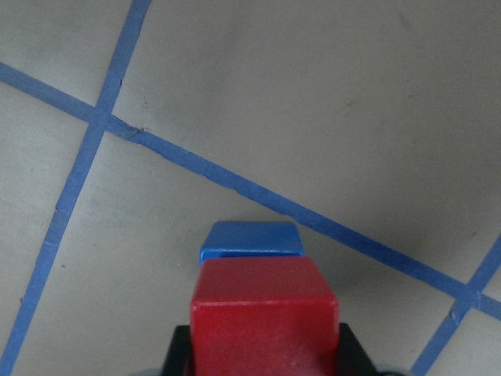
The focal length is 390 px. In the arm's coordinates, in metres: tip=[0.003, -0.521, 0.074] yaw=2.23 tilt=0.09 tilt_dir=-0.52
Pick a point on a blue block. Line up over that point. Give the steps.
Blue block: pixel (231, 239)
Spot straight below the gripper: (260, 345)
Gap right in the picture ≈ -0.014 m
Gap up in the picture ≈ 0.034 m
Picture right, in the arm's axes = (cos(yaw), sin(yaw)) = (cos(2.23), sin(2.23)) = (-0.612, 0.790)
Picture up, in the arm's axes = (-sin(yaw), cos(yaw)) = (-0.790, -0.612)
Move = gap right × picture right + gap up × picture up = -0.014 × (-0.612, 0.790) + 0.034 × (-0.790, -0.612) = (-0.018, -0.032) m
Target = tip + move = (0.003, -0.521) + (-0.018, -0.032) = (-0.015, -0.553) m
Length of the move = √((-0.018)² + (-0.032)²) = 0.037 m
Lined up to begin with (within 0.02 m)? 0.037 ≥ 0.02, so no
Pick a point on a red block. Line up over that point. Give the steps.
Red block: pixel (264, 313)
Spot straight below the gripper: (260, 345)
Gap right in the picture ≈ 0.002 m
Gap up in the picture ≈ 0.024 m
Picture right, in the arm's axes = (cos(yaw), sin(yaw)) = (cos(2.23), sin(2.23)) = (-0.612, 0.790)
Picture up, in the arm's axes = (-sin(yaw), cos(yaw)) = (-0.790, -0.612)
Move = gap right × picture right + gap up × picture up = 0.002 × (-0.612, 0.790) + 0.024 × (-0.790, -0.612) = (-0.020, -0.013) m
Target = tip + move = (0.003, -0.521) + (-0.020, -0.013) = (-0.017, -0.534) m
Length of the move = √((-0.020)² + (-0.013)²) = 0.024 m
Lined up to begin with (within 0.02 m)? 0.024 ≥ 0.02, so no
